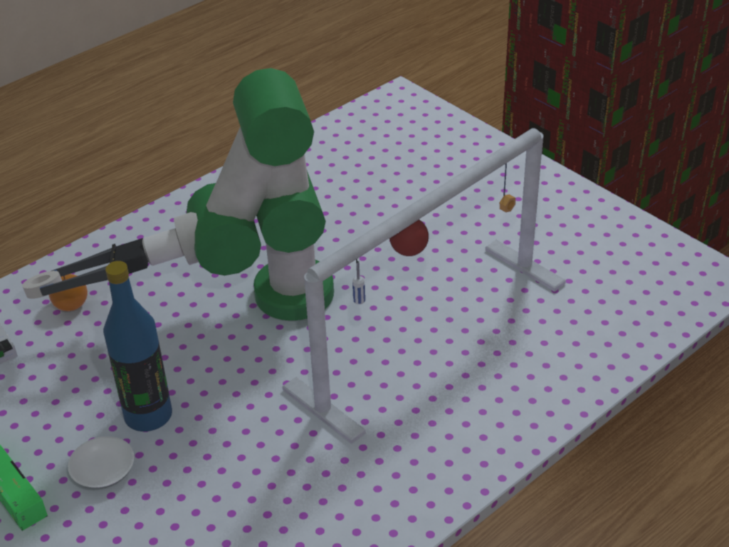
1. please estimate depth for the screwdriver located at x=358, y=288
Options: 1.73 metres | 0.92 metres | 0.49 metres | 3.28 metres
1.73 metres
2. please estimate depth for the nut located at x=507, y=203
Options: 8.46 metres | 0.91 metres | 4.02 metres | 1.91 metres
1.91 metres
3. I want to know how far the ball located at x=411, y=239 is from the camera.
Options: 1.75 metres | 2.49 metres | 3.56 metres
1.75 metres
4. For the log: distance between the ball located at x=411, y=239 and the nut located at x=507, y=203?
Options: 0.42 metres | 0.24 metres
0.24 metres
